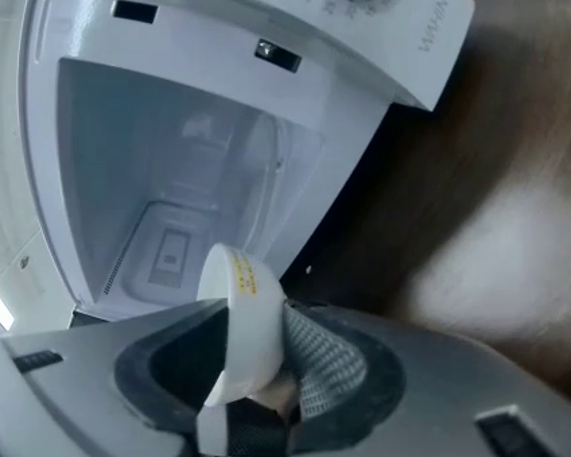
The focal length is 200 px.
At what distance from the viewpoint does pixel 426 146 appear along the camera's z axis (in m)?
0.110

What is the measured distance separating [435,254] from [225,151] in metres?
0.383

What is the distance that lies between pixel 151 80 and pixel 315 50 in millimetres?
253

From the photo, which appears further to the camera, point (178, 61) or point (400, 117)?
point (400, 117)

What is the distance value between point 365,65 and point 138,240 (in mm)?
390

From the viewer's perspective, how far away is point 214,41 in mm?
71

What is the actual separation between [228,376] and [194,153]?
381mm

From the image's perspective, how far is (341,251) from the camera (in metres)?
0.169

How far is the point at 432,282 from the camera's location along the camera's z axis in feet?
0.327

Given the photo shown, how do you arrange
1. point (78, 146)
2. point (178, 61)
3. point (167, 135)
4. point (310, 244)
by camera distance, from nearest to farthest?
point (178, 61) → point (78, 146) → point (310, 244) → point (167, 135)

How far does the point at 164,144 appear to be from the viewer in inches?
12.95

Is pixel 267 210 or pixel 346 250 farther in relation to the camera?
pixel 267 210

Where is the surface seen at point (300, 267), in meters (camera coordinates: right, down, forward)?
(0.016, 0.041, 0.213)

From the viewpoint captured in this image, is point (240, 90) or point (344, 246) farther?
point (344, 246)

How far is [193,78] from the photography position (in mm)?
81

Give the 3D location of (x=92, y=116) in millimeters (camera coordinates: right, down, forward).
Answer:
(-154, -85, 104)

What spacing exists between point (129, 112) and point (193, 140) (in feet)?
0.567

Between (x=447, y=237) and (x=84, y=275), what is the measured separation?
0.310m

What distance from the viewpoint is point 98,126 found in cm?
12.0

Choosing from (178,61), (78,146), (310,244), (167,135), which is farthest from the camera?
(167,135)

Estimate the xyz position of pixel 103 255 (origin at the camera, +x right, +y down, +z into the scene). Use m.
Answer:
(-0.231, 0.043, 0.202)

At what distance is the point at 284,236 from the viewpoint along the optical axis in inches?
6.83

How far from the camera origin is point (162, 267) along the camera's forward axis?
31.8 centimetres
